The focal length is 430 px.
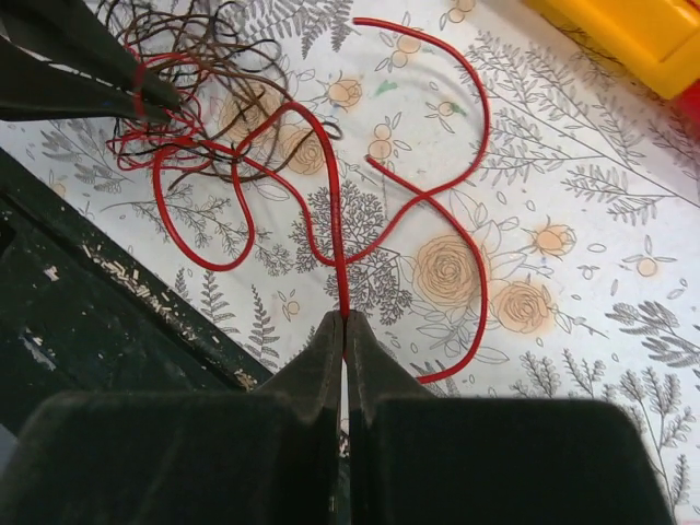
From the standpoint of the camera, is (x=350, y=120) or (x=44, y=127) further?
(x=44, y=127)

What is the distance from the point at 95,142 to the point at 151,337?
129mm

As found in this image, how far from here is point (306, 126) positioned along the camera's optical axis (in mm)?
247

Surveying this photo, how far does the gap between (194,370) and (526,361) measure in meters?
0.193

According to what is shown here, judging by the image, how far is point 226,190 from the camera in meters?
0.255

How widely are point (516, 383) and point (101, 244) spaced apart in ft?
0.902

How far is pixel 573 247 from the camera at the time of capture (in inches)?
8.74

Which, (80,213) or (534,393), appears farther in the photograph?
(80,213)

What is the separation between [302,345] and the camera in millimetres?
246

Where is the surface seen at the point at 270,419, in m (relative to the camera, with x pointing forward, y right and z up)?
(0.034, -0.006, -0.012)

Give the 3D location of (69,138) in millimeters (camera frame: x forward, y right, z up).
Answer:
(274, -181, 83)

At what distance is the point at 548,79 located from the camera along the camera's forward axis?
225 mm

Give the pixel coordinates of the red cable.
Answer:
(334, 219)

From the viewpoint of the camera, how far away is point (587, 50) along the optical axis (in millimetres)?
222

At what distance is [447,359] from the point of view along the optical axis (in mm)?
232

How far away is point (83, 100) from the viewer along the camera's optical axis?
0.585ft

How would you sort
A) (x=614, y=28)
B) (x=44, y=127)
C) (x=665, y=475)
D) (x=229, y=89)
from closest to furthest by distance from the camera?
1. (x=614, y=28)
2. (x=665, y=475)
3. (x=229, y=89)
4. (x=44, y=127)

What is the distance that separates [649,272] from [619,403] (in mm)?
68
